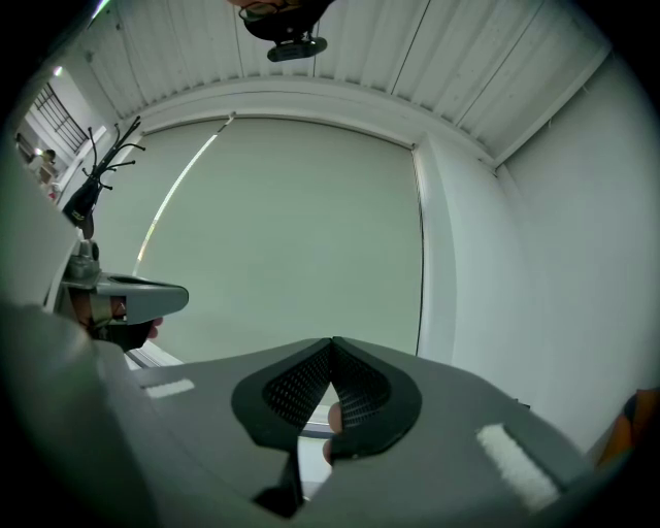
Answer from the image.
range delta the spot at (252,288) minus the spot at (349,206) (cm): -18.4
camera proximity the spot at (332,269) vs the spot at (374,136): spot at (332,269)
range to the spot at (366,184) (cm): 90.3
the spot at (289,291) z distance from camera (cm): 67.1
